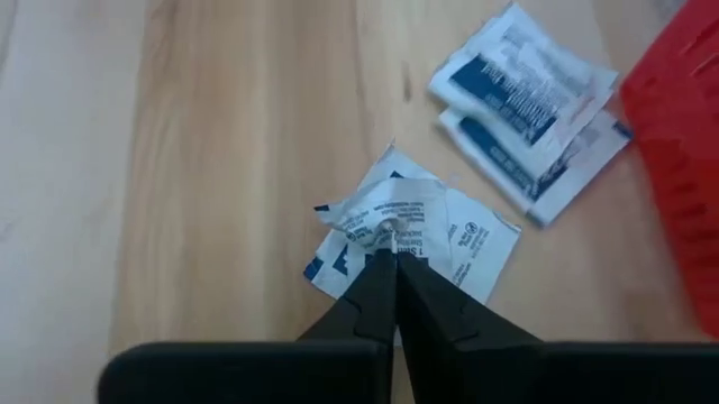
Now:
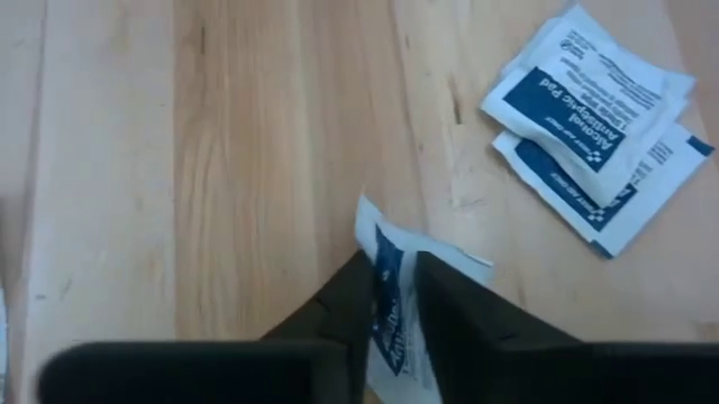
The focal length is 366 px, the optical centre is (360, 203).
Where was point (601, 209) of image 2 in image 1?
[535, 182]
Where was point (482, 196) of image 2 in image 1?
[426, 166]
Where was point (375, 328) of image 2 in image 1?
moved
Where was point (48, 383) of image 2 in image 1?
on the gripper
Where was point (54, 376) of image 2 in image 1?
on the gripper
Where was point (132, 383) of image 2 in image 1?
on the gripper
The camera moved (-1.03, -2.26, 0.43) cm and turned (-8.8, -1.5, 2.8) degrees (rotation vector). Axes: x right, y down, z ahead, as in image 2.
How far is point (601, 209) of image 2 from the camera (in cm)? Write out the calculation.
In image 1: (535, 182)
Lens distortion: small
With the camera's turn undone = (535, 182) rotated by (8.8, 1.5, -2.8) degrees = (548, 115)
Disparity in y = 115 - 209 = -94 px
Pixels from centre = 115 - 203 = -88 px
Depth = (focal length · move down - pixels from centre · move ahead) / disparity = (366 · (-2.26) - (-88) · 0.43) / (-94) = (-827.16 - (-37.84)) / (-94) = -789.32 / (-94) = 8.4 cm
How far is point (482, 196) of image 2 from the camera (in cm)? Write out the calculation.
In image 1: (426, 166)
Lens distortion: small
With the camera's turn undone = (426, 166) rotated by (8.8, 1.5, -2.8) degrees = (435, 104)
Disparity in y = 104 - 196 = -92 px
Pixels from centre = 104 - 203 = -99 px
Depth = (focal length · move down - pixels from centre · move ahead) / disparity = (366 · (-2.26) - (-99) · 0.43) / (-92) = (-827.16 - (-42.57)) / (-92) = -784.59 / (-92) = 8.5 cm
